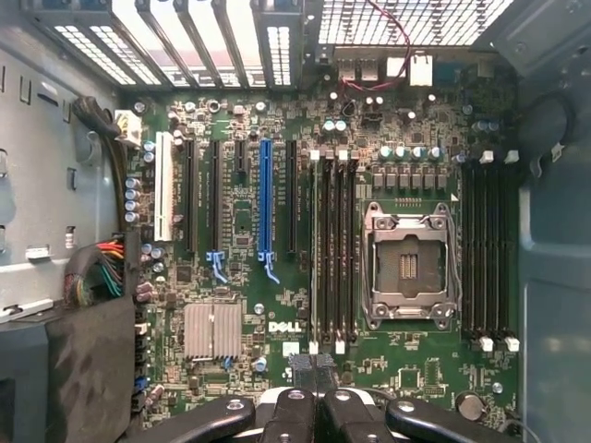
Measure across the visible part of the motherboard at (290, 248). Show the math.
Real span ≈ 30.5 cm
Endpoints: (142, 250), (515, 246)
Span in pixels = √((515 − 142)² + (250 − 246)²) = 373 px
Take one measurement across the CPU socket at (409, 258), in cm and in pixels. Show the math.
Real span ≈ 8.4 cm
Endpoints: (409, 214), (409, 318)
Span in pixels = 318 − 214 = 104 px
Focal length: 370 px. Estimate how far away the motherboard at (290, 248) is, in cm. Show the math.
Distance = focal length × real span ÷ span in pixels = 370 × 30.5 ÷ 373 = 30.3 cm
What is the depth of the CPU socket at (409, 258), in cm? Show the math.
Distance = focal length × real span ÷ span in pixels = 370 × 8.4 ÷ 104 = 29.9 cm
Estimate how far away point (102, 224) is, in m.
0.277
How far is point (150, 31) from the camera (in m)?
0.214
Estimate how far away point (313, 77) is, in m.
0.301
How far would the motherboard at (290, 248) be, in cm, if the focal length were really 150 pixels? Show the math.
Distance = focal length × real span ÷ span in pixels = 150 × 30.5 ÷ 373 = 12.3 cm
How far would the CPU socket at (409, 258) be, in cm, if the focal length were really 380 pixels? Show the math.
Distance = focal length × real span ÷ span in pixels = 380 × 8.4 ÷ 104 = 30.7 cm
